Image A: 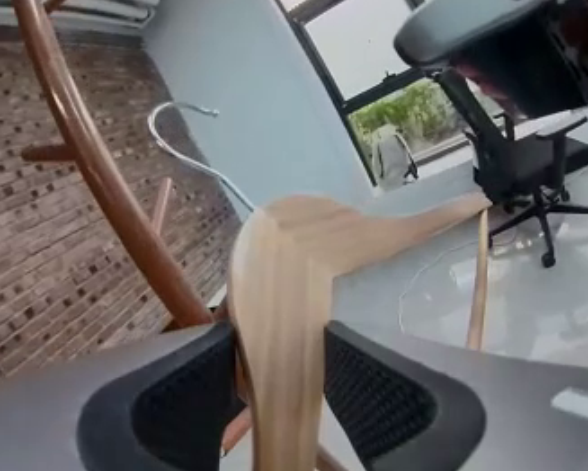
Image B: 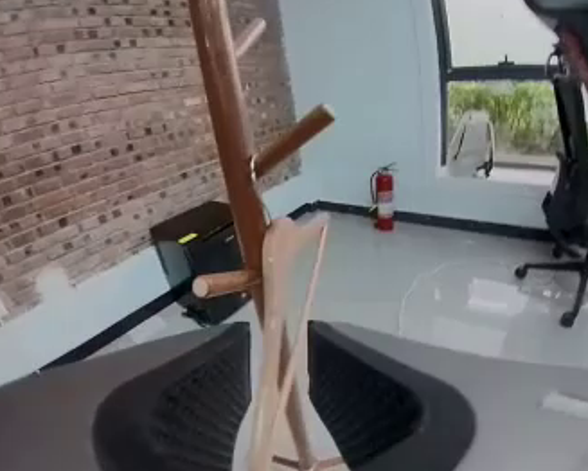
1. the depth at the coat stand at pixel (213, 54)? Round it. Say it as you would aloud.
Eighteen centimetres.
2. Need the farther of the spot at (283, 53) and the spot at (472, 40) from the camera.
The spot at (283, 53).
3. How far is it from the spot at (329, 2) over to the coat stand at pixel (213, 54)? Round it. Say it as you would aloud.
Two hundred seven centimetres.
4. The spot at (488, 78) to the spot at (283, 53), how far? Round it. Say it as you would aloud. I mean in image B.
One hundred fifty-six centimetres.
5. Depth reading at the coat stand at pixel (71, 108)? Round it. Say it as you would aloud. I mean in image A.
Eighteen centimetres.
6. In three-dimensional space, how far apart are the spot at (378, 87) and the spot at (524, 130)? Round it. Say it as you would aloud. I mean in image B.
One hundred ten centimetres.
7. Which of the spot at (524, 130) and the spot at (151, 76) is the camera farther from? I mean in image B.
The spot at (524, 130).
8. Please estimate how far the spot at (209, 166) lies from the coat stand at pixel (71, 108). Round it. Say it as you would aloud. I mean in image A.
Two hundred fifteen centimetres.
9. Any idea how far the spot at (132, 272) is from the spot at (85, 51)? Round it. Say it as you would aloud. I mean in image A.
One hundred fifty-four centimetres.
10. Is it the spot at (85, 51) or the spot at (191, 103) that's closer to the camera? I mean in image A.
The spot at (85, 51).
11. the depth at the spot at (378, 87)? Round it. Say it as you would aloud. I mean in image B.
One hundred sixty-nine centimetres.
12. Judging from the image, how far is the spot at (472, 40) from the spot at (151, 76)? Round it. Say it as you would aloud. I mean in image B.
Two hundred six centimetres.
